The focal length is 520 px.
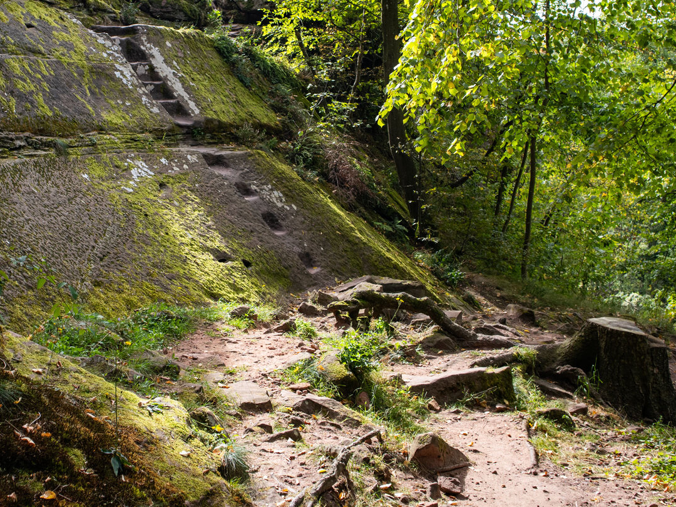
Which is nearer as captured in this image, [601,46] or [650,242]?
[601,46]

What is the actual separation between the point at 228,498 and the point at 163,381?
5.36ft

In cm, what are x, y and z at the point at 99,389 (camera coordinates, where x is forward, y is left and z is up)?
(269, 126, -72)

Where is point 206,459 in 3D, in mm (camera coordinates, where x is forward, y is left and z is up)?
(2705, 690, -1079)

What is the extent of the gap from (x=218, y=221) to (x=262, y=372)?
11.1ft

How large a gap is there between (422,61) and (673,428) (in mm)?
4725

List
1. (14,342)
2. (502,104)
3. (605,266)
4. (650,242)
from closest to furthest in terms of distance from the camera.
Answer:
(14,342)
(502,104)
(605,266)
(650,242)

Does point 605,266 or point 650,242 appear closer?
point 605,266

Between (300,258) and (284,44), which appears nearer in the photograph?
(300,258)

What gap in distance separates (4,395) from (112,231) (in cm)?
411

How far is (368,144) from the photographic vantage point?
15159 millimetres

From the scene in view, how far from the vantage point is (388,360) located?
5723 mm

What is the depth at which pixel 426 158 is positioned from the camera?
477 inches

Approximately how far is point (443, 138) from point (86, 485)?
9.72 meters

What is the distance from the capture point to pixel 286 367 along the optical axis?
4755 mm

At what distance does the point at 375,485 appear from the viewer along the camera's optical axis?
325 cm

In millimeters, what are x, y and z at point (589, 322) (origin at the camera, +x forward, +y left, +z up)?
(6076, -2851, -778)

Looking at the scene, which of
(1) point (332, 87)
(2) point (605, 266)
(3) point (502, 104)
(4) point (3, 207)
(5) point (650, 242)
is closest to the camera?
(4) point (3, 207)

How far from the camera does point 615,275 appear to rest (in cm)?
2776

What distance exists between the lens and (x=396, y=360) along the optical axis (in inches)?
227

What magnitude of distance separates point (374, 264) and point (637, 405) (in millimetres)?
4370

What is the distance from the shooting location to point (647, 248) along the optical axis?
72.0 feet

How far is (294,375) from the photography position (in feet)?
15.2
